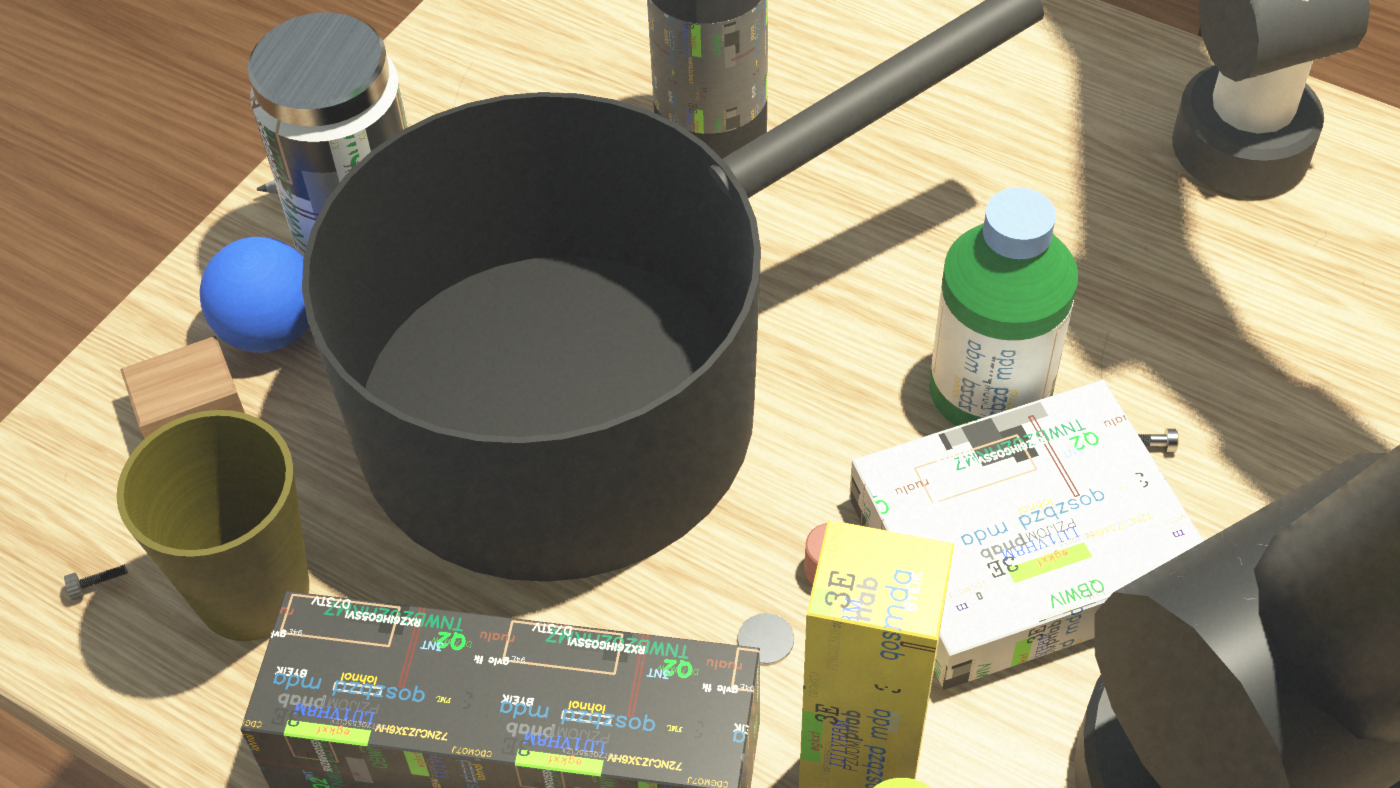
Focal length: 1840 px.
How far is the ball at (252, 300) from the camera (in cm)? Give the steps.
Physical size ≈ 5.4 cm
Opposite edges: (248, 238), (257, 351)
Size in pixels = √((257 − 248)² + (351 − 238)²) = 113 px
Distance from the camera = focal length × physical size / size in pixels = 1840 × 5.4 / 113 = 87.9 cm
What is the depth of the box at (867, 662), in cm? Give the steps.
Physical size ≈ 4.5 cm
Opposite edges: (805, 652), (932, 673)
Size in pixels = √((932 − 805)² + (673 − 652)²) = 129 px
Distance from the camera = focal length × physical size / size in pixels = 1840 × 4.5 / 129 = 64.2 cm
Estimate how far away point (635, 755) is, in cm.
70.9
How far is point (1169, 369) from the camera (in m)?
0.898
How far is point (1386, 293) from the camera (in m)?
0.923
